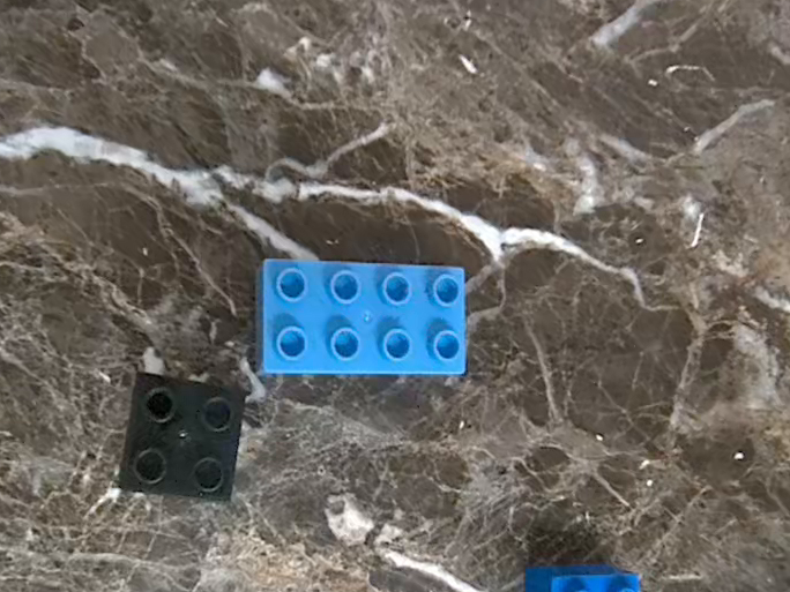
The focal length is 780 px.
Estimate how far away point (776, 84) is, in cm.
30.1
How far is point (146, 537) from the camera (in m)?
0.236
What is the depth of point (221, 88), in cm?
24.7
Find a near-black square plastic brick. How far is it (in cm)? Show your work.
Position in the image: (179, 456)
Edges: (173, 494), (191, 382)
Apparent size = sqrt((191 - 173)^2 + (494 - 382)^2) = 113 px
Physical size ≈ 3.0 cm
Depth = focal length * physical size / apparent size = 780 * 3.0 / 113 = 20.7 cm
